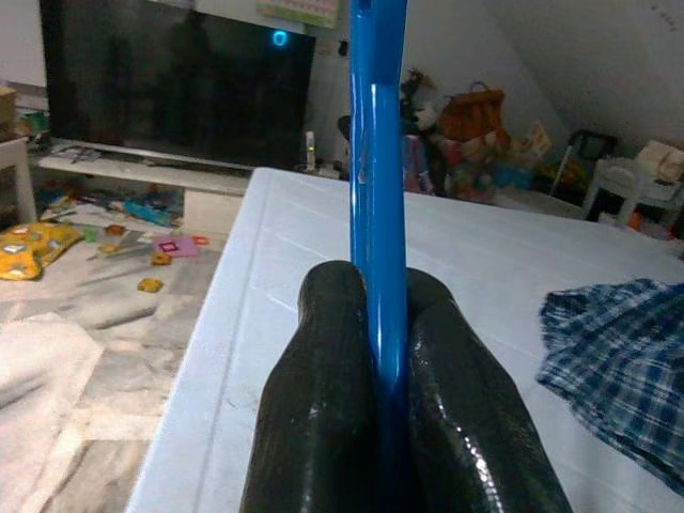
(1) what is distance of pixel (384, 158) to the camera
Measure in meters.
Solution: 0.084m.
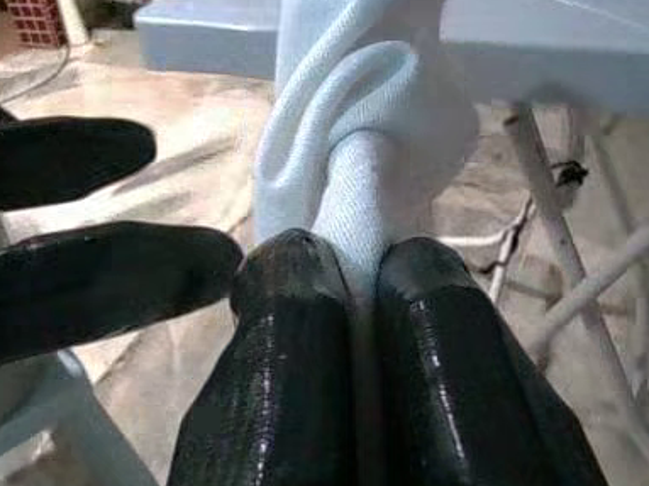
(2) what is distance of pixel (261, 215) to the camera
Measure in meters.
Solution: 0.117m.
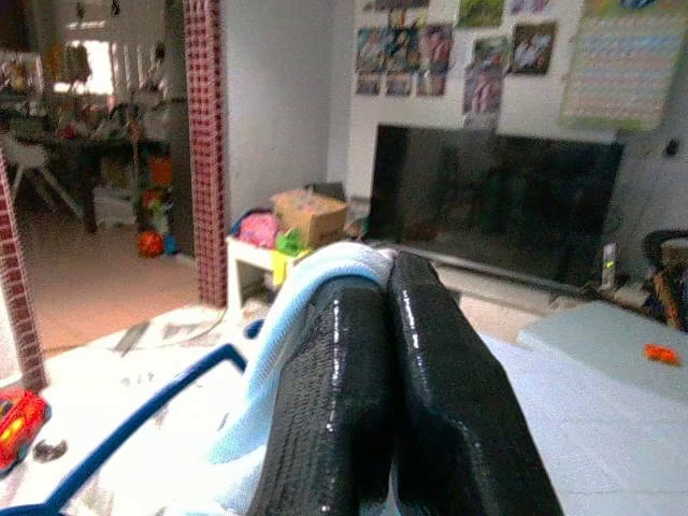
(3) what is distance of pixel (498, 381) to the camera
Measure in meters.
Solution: 0.062m.
